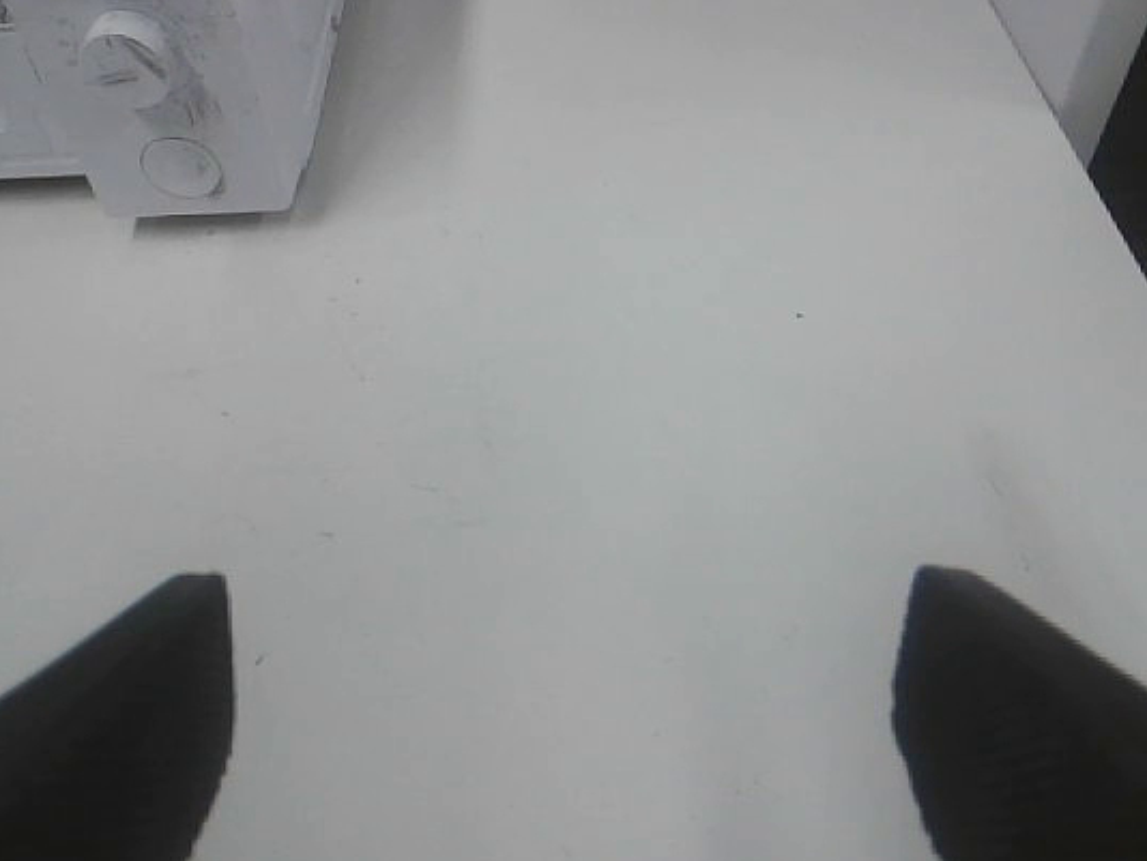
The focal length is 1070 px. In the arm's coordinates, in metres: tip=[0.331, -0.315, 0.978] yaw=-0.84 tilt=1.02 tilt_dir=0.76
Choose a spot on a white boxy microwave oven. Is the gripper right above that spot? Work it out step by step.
White boxy microwave oven: pixel (243, 26)
Going straight down, the gripper lands: below the picture
Error right in the picture ≈ -0.136 m
Error up in the picture ≈ 0.346 m
Picture right, in the arm's axes = (cos(yaw), sin(yaw)) = (cos(-0.84), sin(-0.84)) = (0.667, -0.745)
Picture up, in the arm's axes = (-sin(yaw), cos(yaw)) = (0.745, 0.667)
Move = error right · picture right + error up · picture up = -0.136 · (0.667, -0.745) + 0.346 · (0.745, 0.667) = (0.167, 0.332) m
Goal = tip + move = (0.331, -0.315) + (0.167, 0.332) = (0.498, 0.017) m
Distance to move = √(0.167² + 0.332²) = 0.372 m
Lined up (within 0.02 m)? 0.372 ≥ 0.02, so no
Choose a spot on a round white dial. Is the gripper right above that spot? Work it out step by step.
Round white dial: pixel (129, 56)
Going straight down, the gripper lands: below the picture
Error right in the picture ≈ -0.177 m
Error up in the picture ≈ 0.324 m
Picture right, in the arm's axes = (cos(yaw), sin(yaw)) = (cos(-0.84), sin(-0.84)) = (0.667, -0.745)
Picture up, in the arm's axes = (-sin(yaw), cos(yaw)) = (0.745, 0.667)
Move = error right · picture right + error up · picture up = -0.177 · (0.667, -0.745) + 0.324 · (0.745, 0.667) = (0.123, 0.348) m
Goal = tip + move = (0.331, -0.315) + (0.123, 0.348) = (0.454, 0.033) m
Distance to move = √(0.123² + 0.348²) = 0.369 m
Lined up (within 0.02 m)? 0.369 ≥ 0.02, so no
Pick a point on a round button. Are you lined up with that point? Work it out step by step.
Round button: pixel (177, 164)
Going straight down, the gripper lands: below the picture
Error right in the picture ≈ -0.182 m
Error up in the picture ≈ 0.336 m
Picture right, in the arm's axes = (cos(yaw), sin(yaw)) = (cos(-0.84), sin(-0.84)) = (0.667, -0.745)
Picture up, in the arm's axes = (-sin(yaw), cos(yaw)) = (0.745, 0.667)
Move = error right · picture right + error up · picture up = -0.182 · (0.667, -0.745) + 0.336 · (0.745, 0.667) = (0.129, 0.360) m
Goal = tip + move = (0.331, -0.315) + (0.129, 0.360) = (0.460, 0.045) m
Distance to move = √(0.129² + 0.360²) = 0.382 m
Lined up (within 0.02 m)? 0.382 ≥ 0.02, so no
